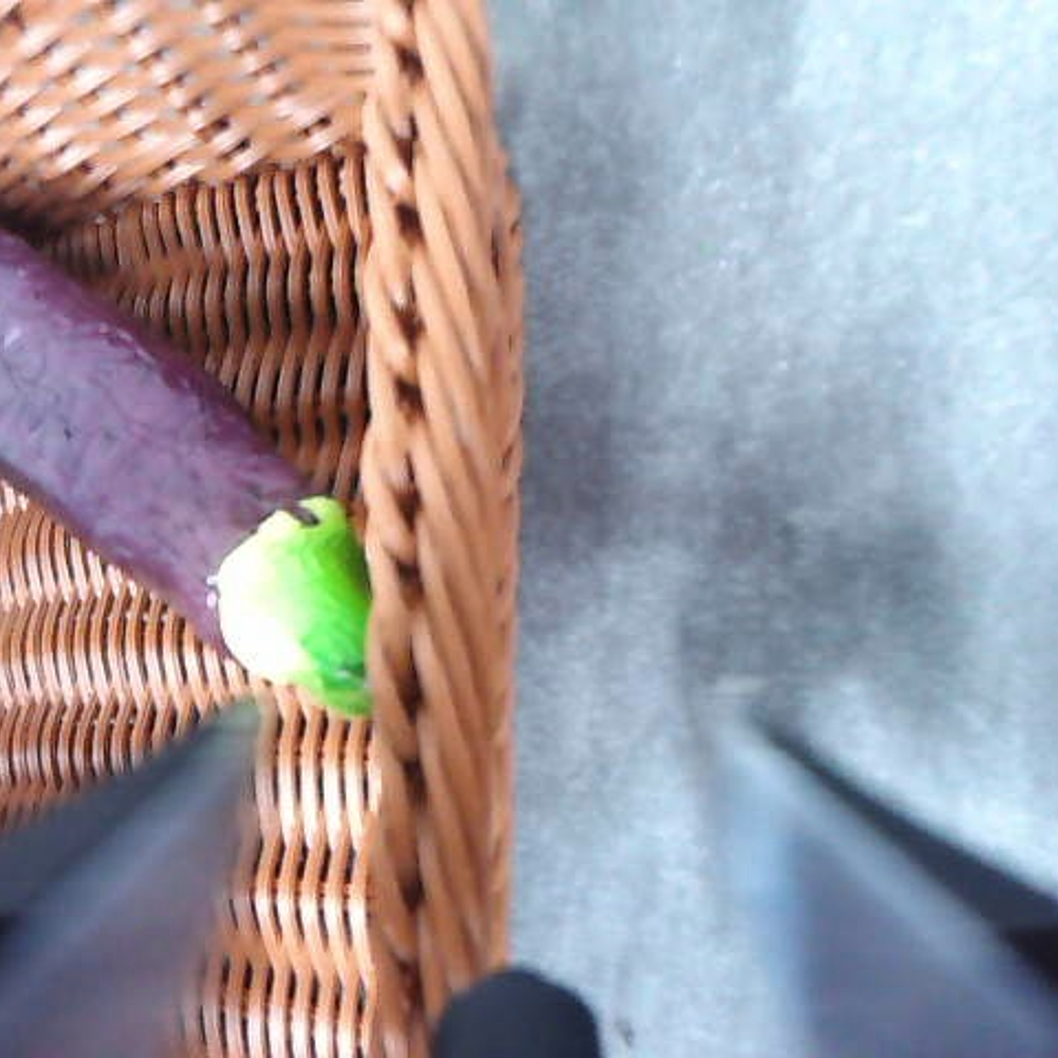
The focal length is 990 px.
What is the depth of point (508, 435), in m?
0.12
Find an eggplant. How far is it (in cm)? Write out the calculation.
Position in the image: (47, 419)
Edges: (61, 519), (181, 354)
Size in pixels = √((181 − 61)² + (519 − 354)²) = 204 px
Real size ≈ 3.3 cm
Distance from the camera = focal length × real size / size in pixels = 990 × 3.3 / 204 = 16.0 cm
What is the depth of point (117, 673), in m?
0.21
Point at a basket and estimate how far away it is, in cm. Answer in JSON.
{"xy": [441, 441], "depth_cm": 10.8}
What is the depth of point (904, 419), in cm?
14.9
